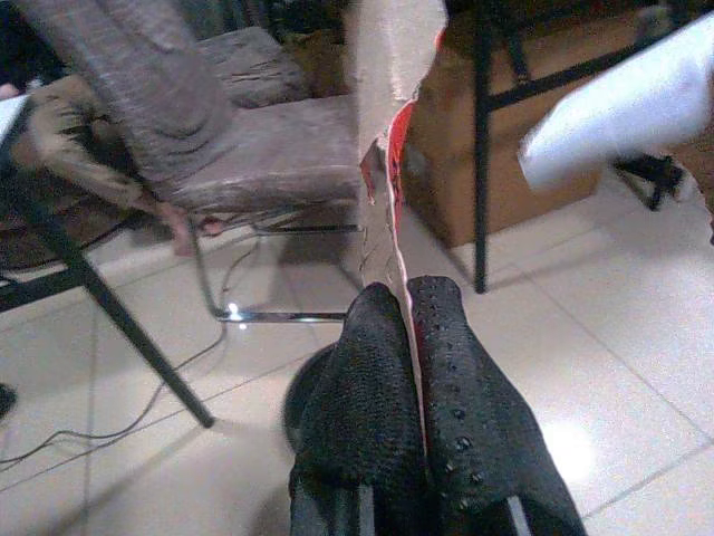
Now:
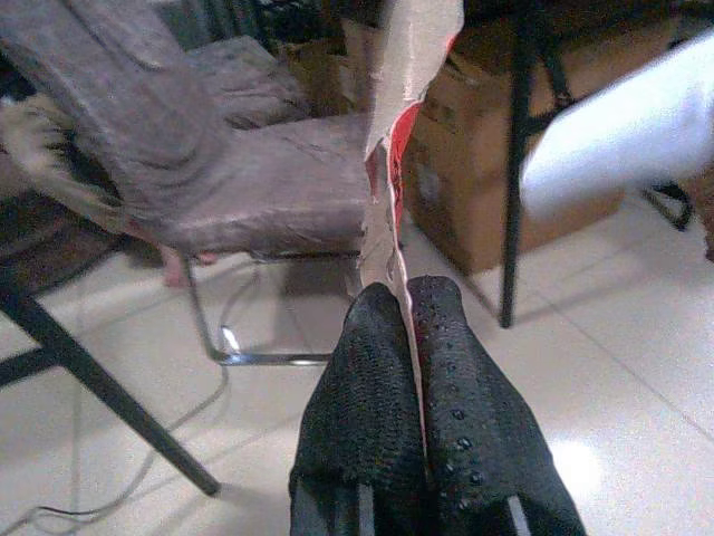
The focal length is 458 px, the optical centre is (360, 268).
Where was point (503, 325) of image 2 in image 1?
[477, 291]
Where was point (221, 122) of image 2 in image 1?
[226, 101]
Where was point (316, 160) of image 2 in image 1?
[307, 133]
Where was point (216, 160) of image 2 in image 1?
[220, 133]
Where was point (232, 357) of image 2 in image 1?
[231, 315]
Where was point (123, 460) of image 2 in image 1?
[133, 396]
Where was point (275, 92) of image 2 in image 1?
[277, 76]
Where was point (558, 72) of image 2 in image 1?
[519, 53]
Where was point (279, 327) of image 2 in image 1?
[276, 290]
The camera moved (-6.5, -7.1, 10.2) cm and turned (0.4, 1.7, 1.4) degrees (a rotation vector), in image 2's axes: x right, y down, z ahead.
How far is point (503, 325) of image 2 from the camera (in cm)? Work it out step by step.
Match in image 1: (477, 291)
Lens distortion: small
Without the rotation = (477, 291) rotated by (-0.4, -1.7, -1.4) degrees = (463, 291)
Parallax in x = 463 - 503 = -40 px
Pixels from centre = 463 - 360 = 103 px
Depth = (focal length * move right - pixels from centre * move ahead) / parallax = (458 * (-6.5) - 103 * 10.2) / (-40) = (-2977 - 1050.6) / (-40) = -4027.6 / (-40) = 100.7 cm
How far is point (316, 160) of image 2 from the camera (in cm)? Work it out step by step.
Match in image 1: (307, 133)
Lens distortion: small
Without the rotation = (307, 133) rotated by (-0.4, -1.7, -1.4) degrees = (290, 137)
Parallax in x = 290 - 316 = -26 px
Pixels from centre = 290 - 360 = -70 px
Depth = (focal length * move right - pixels from centre * move ahead) / parallax = (458 * (-6.5) - (-70) * 10.2) / (-26) = (-2977 - (-714)) / (-26) = -2263 / (-26) = 87.0 cm
